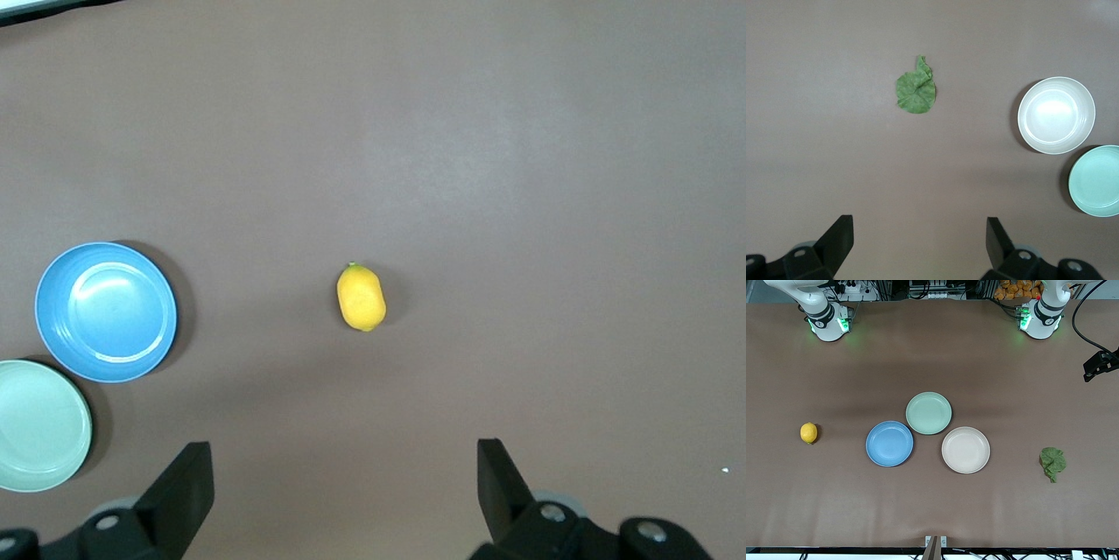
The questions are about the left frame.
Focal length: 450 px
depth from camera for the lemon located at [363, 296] 55.8 centimeters
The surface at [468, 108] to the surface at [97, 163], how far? 50.9 centimeters
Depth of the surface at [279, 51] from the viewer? 59.3 centimeters
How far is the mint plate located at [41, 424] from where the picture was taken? 64.9 centimeters
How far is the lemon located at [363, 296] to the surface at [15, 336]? 51.6 centimeters
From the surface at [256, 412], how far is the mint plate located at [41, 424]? 31.4 centimeters
